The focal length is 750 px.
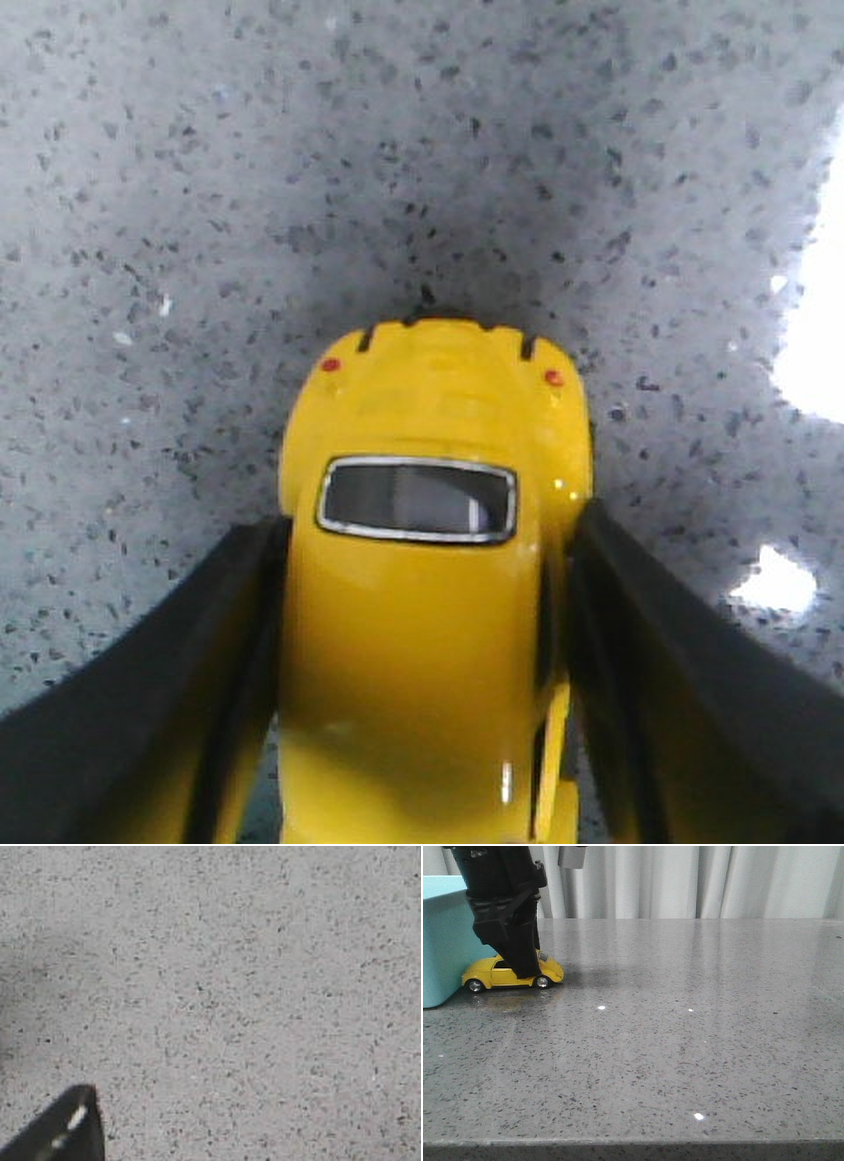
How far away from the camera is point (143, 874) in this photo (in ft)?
1.447

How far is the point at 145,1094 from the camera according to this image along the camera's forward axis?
1.258 ft

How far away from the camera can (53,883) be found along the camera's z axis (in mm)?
463

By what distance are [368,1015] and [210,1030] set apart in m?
0.081

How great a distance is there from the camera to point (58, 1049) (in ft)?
1.355

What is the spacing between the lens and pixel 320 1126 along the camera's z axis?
1.134 ft

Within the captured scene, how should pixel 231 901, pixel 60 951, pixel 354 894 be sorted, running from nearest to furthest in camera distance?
pixel 354 894 < pixel 231 901 < pixel 60 951

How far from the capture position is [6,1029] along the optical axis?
0.430 m

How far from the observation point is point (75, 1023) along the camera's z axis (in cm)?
41.5

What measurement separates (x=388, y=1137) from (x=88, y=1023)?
0.561 feet

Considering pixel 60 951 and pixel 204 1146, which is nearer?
pixel 204 1146

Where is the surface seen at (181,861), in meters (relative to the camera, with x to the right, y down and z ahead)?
(-0.017, -0.083, 0.435)

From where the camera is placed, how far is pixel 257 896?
40.6cm

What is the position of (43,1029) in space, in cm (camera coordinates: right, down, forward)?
(-9.0, 1.3, 42.1)

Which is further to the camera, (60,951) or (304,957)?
(60,951)

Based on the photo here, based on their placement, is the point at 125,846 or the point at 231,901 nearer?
the point at 231,901

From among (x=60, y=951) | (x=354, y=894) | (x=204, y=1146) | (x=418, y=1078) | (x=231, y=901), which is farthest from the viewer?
(x=60, y=951)

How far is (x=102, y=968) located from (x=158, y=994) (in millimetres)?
41

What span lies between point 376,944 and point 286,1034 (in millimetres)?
64

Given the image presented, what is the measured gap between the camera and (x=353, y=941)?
375 mm

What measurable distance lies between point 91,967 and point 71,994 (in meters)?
0.018

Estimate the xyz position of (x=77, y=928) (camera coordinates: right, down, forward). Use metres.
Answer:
(-0.077, -0.044, 0.441)

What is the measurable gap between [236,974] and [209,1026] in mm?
31
